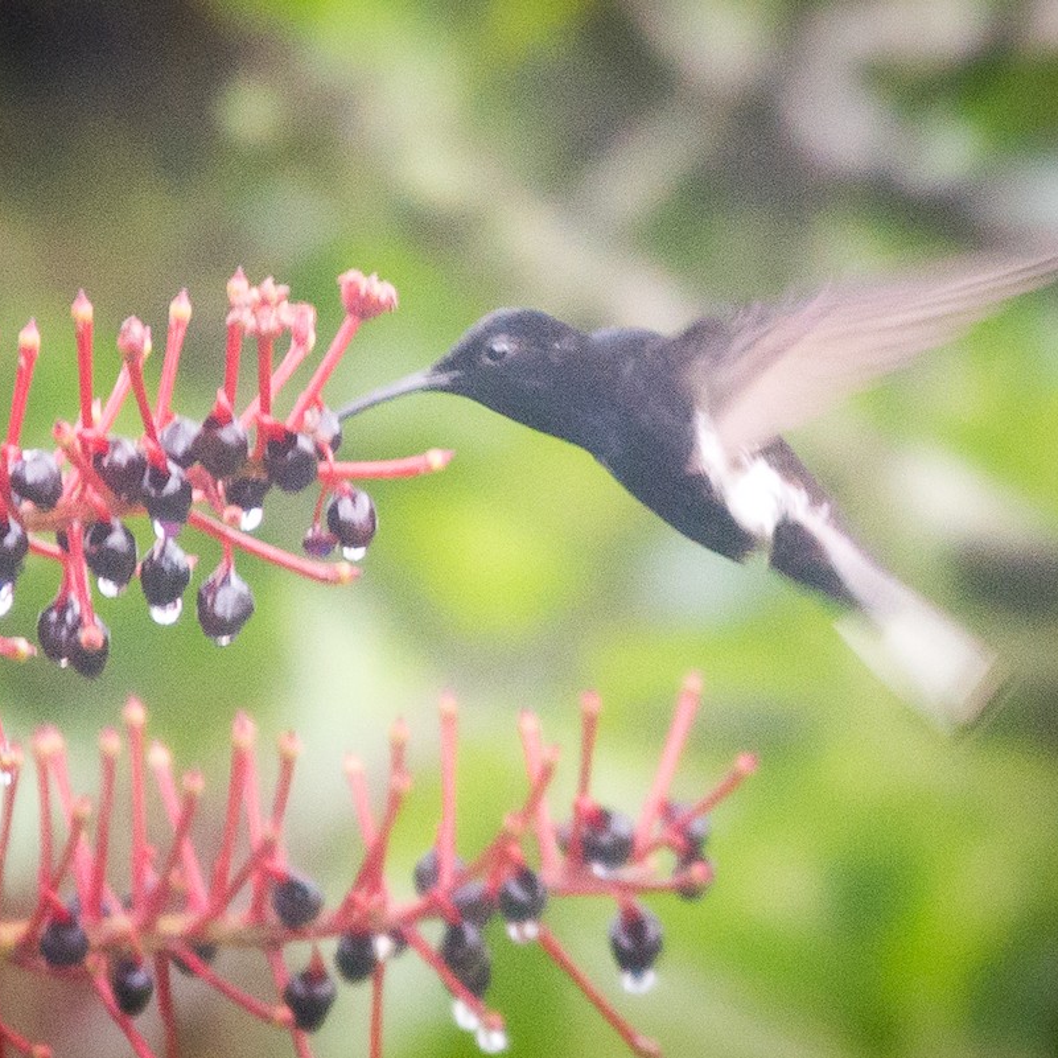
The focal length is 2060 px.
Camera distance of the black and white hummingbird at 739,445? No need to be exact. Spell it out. thirty-five centimetres
